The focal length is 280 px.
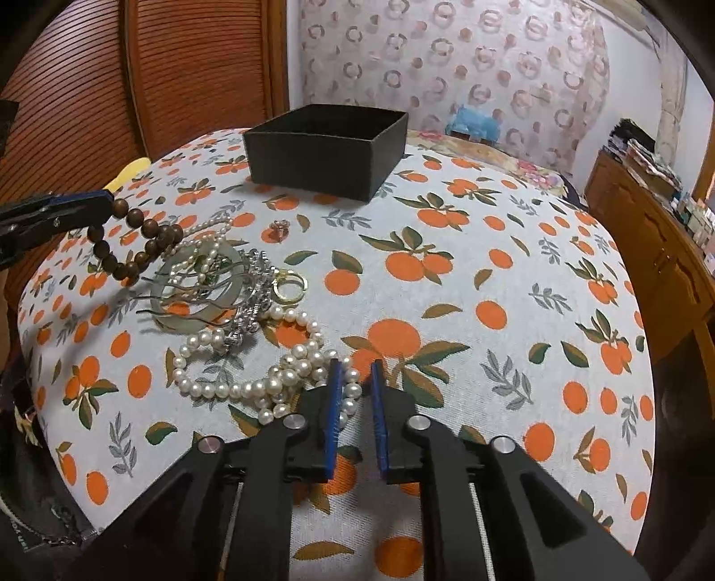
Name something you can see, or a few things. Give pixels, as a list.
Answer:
- small ring (279, 230)
- jade bangle (174, 308)
- pearl necklace (250, 384)
- louvred wooden door (111, 76)

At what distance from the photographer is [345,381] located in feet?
0.415

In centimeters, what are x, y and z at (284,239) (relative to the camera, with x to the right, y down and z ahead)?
(-5.2, -4.5, 19.2)

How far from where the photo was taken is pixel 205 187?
252 millimetres

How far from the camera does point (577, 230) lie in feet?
0.732

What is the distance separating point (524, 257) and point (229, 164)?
33.9 centimetres

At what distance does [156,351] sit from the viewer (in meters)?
0.133

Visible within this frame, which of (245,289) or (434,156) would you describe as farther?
(434,156)

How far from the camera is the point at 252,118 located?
1036 mm

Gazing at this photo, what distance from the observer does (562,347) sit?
0.454 ft

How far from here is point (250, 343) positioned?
0.460ft

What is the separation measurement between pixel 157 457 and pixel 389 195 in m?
0.256

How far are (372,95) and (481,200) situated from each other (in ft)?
6.758

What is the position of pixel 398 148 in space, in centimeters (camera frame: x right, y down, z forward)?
(4.5, -16.1, 25.6)

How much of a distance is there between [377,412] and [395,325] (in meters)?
0.068

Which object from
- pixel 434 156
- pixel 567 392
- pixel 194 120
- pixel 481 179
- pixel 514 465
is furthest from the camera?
pixel 194 120

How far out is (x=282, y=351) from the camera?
13.8cm
